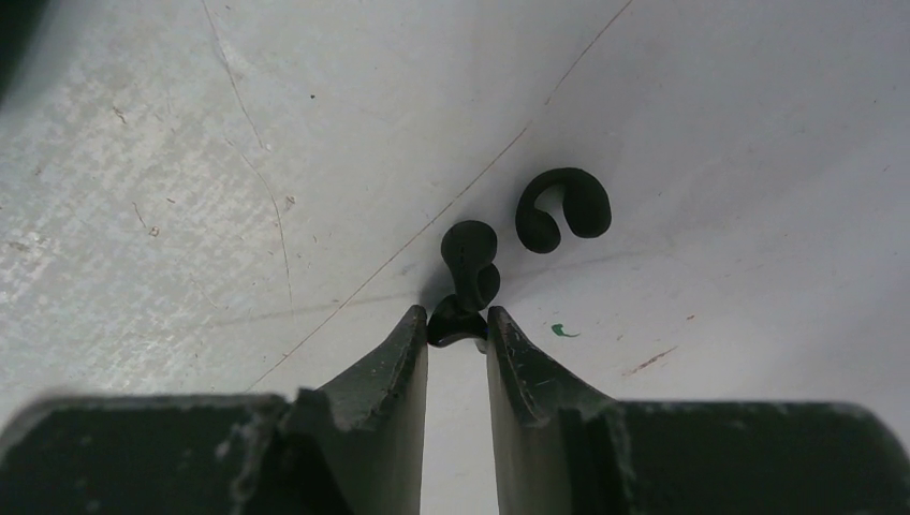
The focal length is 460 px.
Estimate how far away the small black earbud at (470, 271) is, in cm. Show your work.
Actual size ≈ 2.7 cm
Edge pixels: (466, 221), (474, 311)
Apparent size = √((474 - 466)² + (311 - 221)²) = 90 px
Depth = focal length · actual size / apparent size = 460 · 2.7 / 90 = 13.8 cm
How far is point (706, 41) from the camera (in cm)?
11.6
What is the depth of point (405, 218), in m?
0.132
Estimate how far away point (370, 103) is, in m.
0.112
